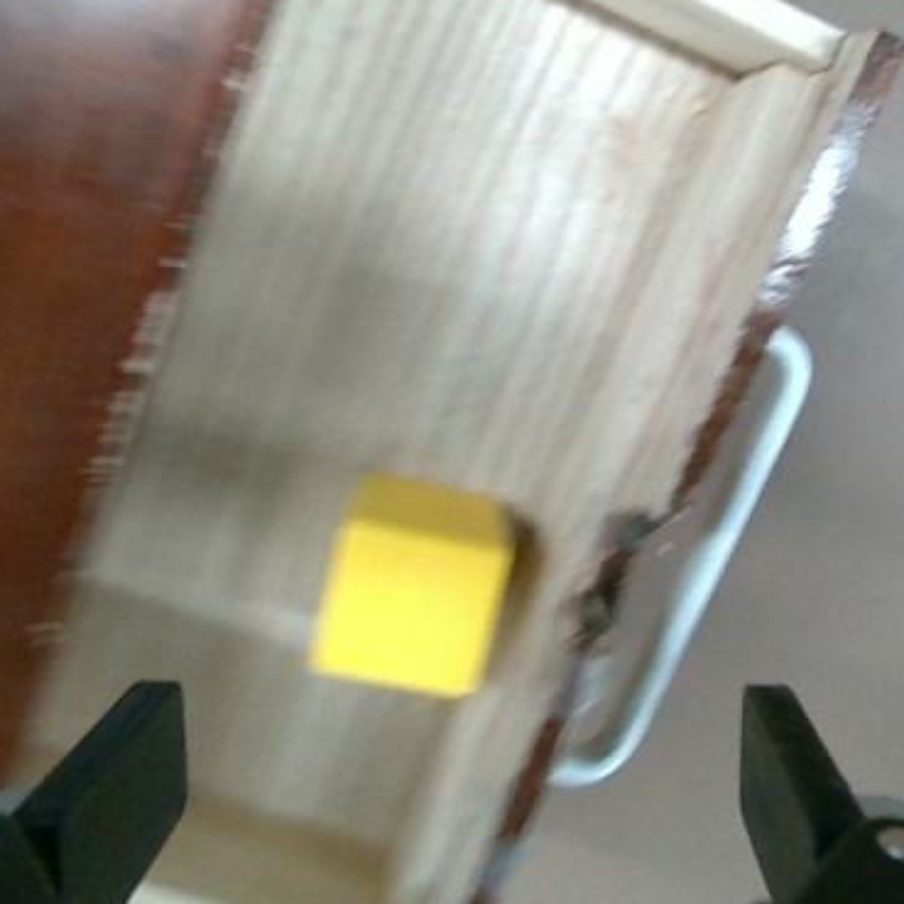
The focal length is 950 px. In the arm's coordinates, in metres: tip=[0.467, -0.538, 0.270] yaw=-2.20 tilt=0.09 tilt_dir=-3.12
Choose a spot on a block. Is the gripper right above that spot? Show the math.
Block: pixel (415, 584)
Going straight down, the gripper lands at: (466, 494)
Offset right in the picture ≈ -0.015 m
Offset up in the picture ≈ -0.020 m
Picture right, in the arm's axes = (cos(yaw), sin(yaw)) = (cos(-2.20), sin(-2.20)) = (-0.589, -0.808)
Picture up, in the arm's axes = (-sin(yaw), cos(yaw)) = (0.808, -0.589)
Move = offset right × picture right + offset up × picture up = -0.015 × (-0.589, -0.808) + (-0.020) × (0.808, -0.589) = (-0.007, 0.024) m
Goal = tip + move = (0.467, -0.538) + (-0.007, 0.024) = (0.460, -0.514) m
Length of the move = √((-0.007)² + 0.024²) = 0.025 m
Lined up (within 0.02 m)? 0.025 ≥ 0.02, so no
